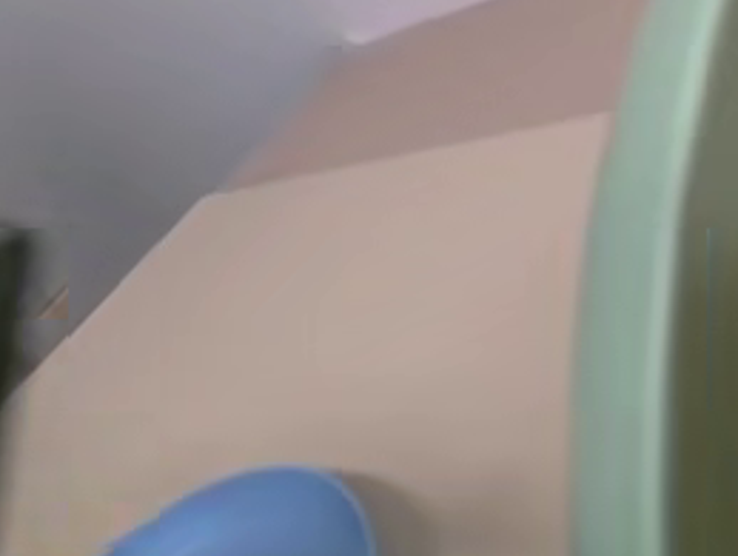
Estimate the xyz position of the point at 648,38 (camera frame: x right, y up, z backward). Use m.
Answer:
(0.023, 0.020, -0.093)

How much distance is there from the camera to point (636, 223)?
3.31 inches

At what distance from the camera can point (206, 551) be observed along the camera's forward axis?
0.455 metres

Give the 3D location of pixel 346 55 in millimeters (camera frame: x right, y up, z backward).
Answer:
(-20, 191, -951)

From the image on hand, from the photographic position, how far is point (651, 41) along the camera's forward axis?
93 mm

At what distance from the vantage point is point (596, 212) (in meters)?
0.088

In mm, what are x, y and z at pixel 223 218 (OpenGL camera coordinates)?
(-104, 44, -799)

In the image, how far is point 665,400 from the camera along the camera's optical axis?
8.0 cm

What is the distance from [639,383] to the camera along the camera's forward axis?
81mm

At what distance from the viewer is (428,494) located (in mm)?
414

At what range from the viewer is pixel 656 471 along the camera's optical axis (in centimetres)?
8.0

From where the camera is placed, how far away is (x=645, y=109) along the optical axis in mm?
89
